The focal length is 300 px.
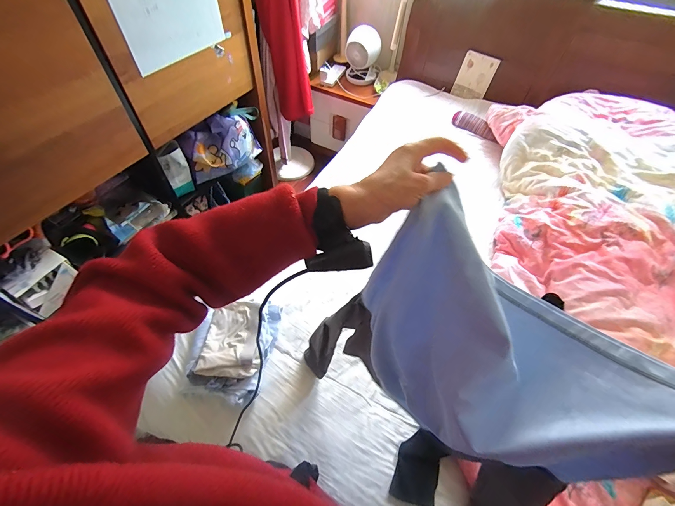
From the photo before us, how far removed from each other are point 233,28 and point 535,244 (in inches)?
56.91

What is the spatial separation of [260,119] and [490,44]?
4.253 feet

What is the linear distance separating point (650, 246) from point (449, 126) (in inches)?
39.85

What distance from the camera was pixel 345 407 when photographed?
2.606 ft

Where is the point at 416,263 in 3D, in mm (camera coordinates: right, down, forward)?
(102, 13, 386)

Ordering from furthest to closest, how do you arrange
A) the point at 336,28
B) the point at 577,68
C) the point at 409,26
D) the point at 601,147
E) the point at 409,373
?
the point at 336,28 > the point at 409,26 > the point at 577,68 > the point at 601,147 > the point at 409,373

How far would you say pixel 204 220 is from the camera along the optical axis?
29.1 cm

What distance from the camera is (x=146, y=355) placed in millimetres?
226

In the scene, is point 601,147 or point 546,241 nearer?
point 546,241

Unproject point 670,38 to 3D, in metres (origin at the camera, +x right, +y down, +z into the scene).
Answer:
(1.511, -0.975, 1.351)

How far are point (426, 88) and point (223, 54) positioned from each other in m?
1.181

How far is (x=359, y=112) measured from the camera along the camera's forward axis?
2.152m

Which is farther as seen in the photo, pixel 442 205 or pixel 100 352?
pixel 442 205

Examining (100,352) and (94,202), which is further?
(94,202)

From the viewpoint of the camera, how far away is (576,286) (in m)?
0.872

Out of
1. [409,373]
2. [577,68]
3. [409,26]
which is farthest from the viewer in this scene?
[409,26]

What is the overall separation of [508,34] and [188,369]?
2.074 metres

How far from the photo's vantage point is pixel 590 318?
0.801 m

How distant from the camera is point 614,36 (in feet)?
4.626

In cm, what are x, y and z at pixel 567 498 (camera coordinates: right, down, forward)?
(48.0, 51.4, 62.1)

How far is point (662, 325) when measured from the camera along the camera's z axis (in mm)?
770

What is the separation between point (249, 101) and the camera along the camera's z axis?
1524mm

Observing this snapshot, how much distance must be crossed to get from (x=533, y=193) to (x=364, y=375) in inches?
38.17
